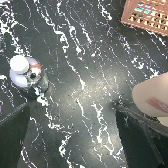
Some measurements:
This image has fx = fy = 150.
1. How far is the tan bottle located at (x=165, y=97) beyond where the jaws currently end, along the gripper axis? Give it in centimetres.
5.8 cm
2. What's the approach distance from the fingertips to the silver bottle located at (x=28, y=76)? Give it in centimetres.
12.6 cm
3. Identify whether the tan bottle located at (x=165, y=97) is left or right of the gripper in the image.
right
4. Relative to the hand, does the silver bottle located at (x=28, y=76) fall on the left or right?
left
